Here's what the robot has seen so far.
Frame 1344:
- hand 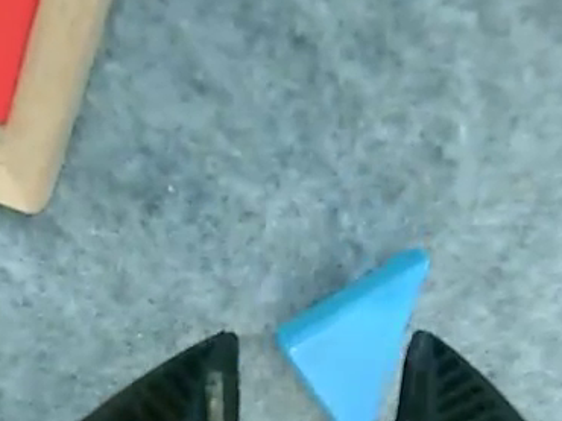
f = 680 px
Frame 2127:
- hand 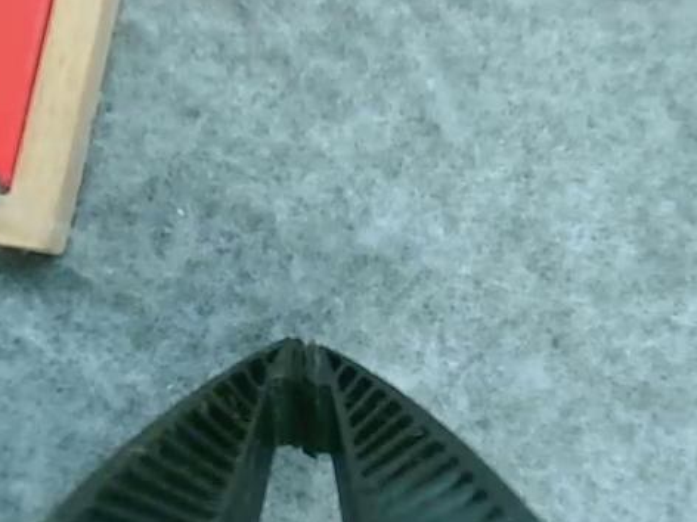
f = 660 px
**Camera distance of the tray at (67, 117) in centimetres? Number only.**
12.7

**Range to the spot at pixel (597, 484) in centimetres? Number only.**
13.8

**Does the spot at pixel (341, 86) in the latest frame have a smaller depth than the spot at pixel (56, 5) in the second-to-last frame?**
No

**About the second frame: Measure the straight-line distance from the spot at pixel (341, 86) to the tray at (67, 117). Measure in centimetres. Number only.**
5.5

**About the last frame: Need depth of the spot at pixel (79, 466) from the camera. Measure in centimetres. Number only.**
12.8

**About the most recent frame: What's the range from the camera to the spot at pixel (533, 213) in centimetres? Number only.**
14.1

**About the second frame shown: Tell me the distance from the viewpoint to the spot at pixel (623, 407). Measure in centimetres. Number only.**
13.9

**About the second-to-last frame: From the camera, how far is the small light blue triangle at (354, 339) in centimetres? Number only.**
13.4

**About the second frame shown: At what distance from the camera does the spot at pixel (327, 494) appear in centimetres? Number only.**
13.2

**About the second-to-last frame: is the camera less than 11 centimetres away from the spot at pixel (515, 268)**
No

